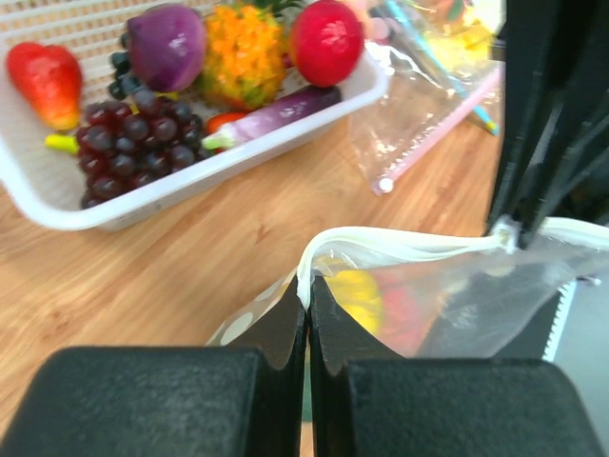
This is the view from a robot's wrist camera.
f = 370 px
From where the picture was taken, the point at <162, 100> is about 31.1 cm away.
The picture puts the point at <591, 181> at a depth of 37.5 cm.
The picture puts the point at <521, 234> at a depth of 14.7 cm.
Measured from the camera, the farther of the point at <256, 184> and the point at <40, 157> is the point at <256, 184>.
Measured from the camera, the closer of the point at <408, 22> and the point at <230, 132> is the point at <230, 132>.
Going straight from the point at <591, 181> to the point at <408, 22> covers 29.8 cm.
